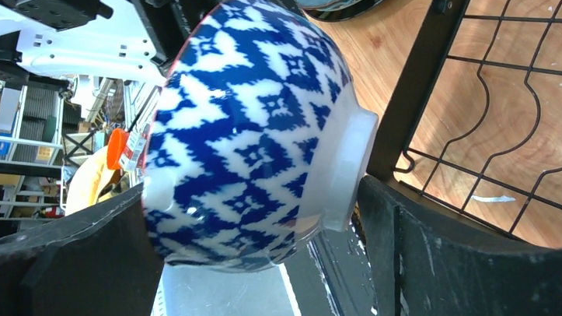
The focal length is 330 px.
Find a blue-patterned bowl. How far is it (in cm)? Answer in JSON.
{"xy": [264, 128], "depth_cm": 9.5}
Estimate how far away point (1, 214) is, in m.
3.705
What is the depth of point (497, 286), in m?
0.052
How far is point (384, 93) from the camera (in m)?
0.370
